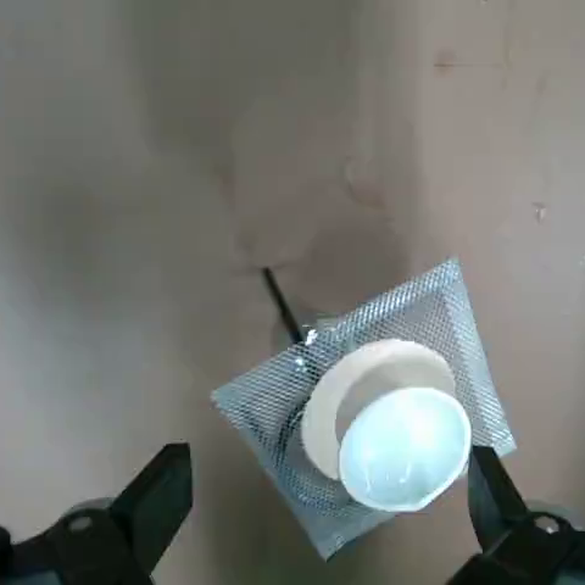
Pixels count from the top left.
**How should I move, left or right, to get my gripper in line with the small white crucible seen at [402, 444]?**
Right, that's it.

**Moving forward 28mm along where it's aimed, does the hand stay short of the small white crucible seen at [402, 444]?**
yep

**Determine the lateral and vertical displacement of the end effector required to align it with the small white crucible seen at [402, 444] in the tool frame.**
Move the gripper 28mm to the right and 24mm down.

